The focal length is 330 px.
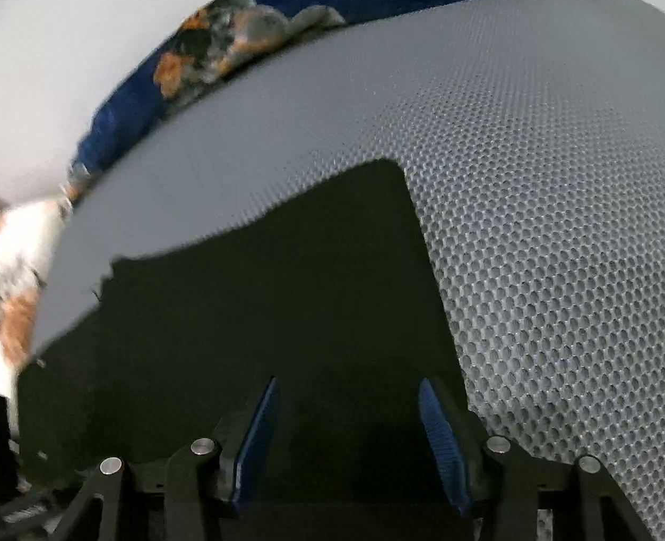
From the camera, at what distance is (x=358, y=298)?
0.477ft

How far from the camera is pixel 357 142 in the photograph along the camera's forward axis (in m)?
0.21

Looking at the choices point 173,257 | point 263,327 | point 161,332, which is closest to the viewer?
point 263,327

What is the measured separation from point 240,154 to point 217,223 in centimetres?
7.8

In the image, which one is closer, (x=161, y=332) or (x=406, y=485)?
(x=406, y=485)

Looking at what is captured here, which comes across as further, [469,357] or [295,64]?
[295,64]

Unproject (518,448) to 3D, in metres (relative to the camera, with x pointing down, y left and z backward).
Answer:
(0.045, -0.048, -0.065)

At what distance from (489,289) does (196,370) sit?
0.512ft

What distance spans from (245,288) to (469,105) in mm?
182

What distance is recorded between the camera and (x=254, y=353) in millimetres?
156

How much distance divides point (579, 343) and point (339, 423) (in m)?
0.10

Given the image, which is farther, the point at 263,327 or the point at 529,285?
the point at 263,327

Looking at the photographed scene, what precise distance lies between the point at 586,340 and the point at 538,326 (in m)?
0.02

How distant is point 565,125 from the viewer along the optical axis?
0.14 metres

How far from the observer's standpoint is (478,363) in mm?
111

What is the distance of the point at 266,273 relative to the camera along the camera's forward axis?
176 mm

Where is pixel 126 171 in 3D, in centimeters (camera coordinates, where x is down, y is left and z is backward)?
(-16.7, 33.8, -44.2)

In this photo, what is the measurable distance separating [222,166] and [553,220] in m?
0.26

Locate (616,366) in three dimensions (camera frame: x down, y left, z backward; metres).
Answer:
(0.033, -0.106, -0.084)

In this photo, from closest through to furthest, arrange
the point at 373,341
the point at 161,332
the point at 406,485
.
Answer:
1. the point at 406,485
2. the point at 373,341
3. the point at 161,332

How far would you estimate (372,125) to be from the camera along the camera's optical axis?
0.687 ft

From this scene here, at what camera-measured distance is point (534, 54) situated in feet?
0.61

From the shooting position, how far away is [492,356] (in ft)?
0.36
